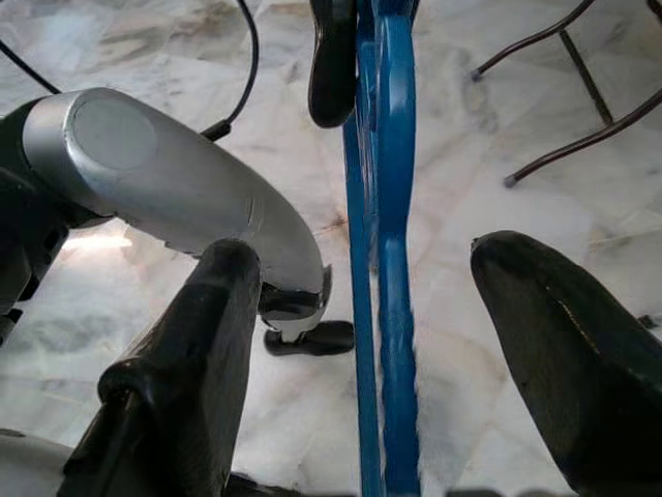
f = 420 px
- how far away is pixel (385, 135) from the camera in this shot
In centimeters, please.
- The depth is 8.4 centimeters.
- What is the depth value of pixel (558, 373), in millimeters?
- Somewhere near 70 millimeters.
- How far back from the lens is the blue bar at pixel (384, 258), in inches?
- 3.4 inches or so.
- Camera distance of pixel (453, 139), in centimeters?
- Approximately 106.8 centimeters.
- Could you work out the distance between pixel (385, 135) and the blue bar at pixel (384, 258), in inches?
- It comes to 1.0 inches.
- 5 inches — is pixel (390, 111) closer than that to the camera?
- yes
